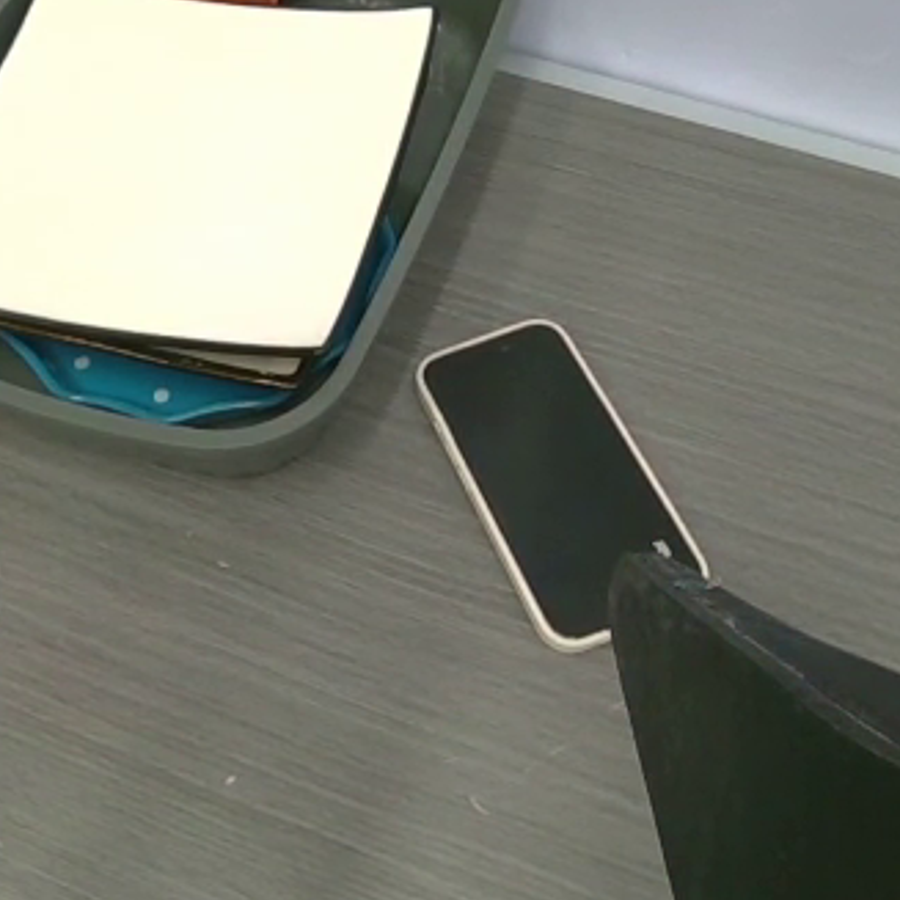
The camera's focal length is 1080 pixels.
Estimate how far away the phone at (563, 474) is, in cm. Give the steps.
True size ≈ 7.6 cm
Edges: (482, 519), (629, 438)
Apparent size = √((629 - 482)² + (519 - 438)²) = 168 px
Depth = focal length × true size / apparent size = 1080 × 7.6 / 168 = 48.9 cm
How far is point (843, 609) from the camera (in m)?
0.442
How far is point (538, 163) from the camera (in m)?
0.568
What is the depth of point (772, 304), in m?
0.519
